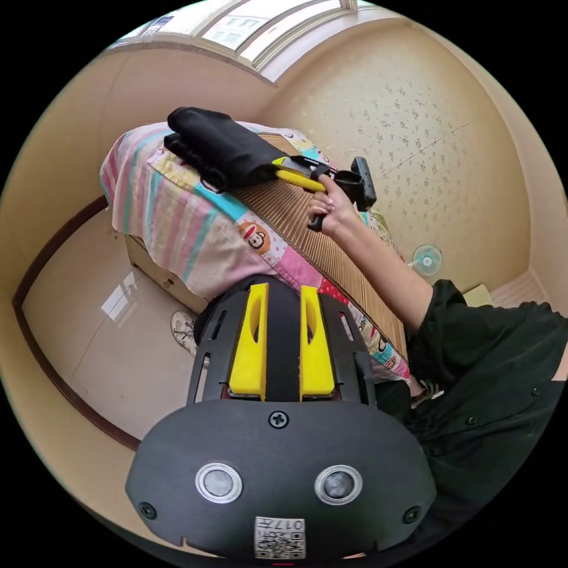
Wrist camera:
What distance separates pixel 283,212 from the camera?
45.6 cm, roughly.
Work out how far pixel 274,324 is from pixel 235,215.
It comes to 24.5 cm.
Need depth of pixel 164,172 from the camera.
The depth is 25.5 cm.
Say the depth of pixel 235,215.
It's roughly 32.8 cm from the lens.
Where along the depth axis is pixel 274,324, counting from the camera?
I'd say 33.6 cm.
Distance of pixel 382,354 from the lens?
About 58.6 cm.
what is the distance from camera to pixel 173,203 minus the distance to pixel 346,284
Roughly -22.0 cm.
